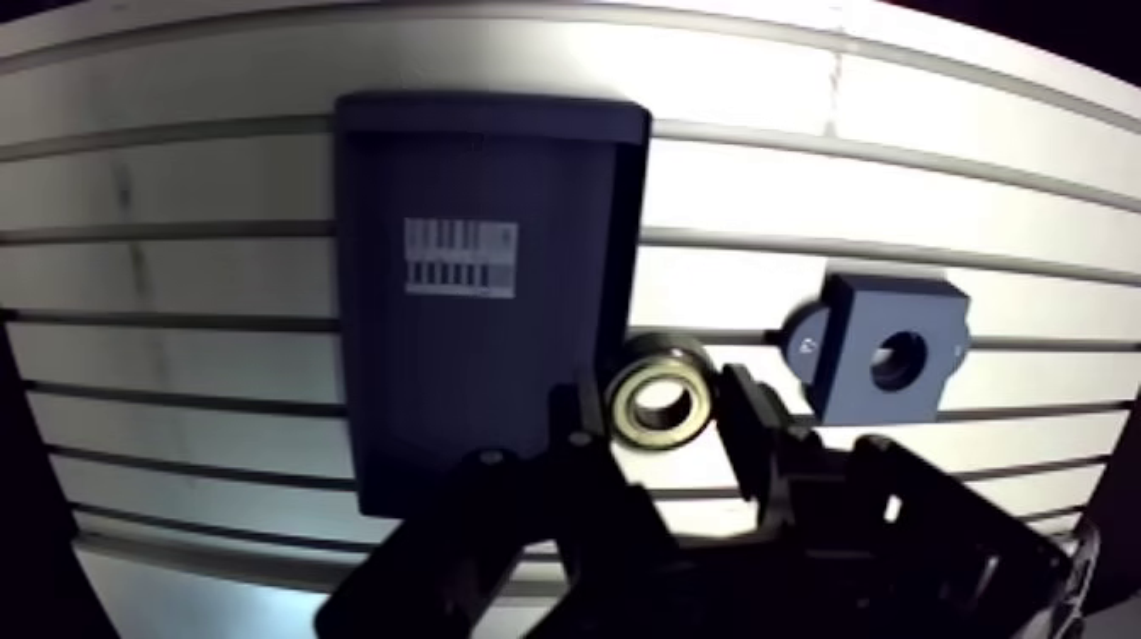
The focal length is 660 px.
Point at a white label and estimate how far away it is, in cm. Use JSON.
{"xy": [460, 252], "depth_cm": 29.1}
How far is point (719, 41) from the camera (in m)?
0.258
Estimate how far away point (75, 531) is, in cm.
37.4
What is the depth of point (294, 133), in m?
0.272
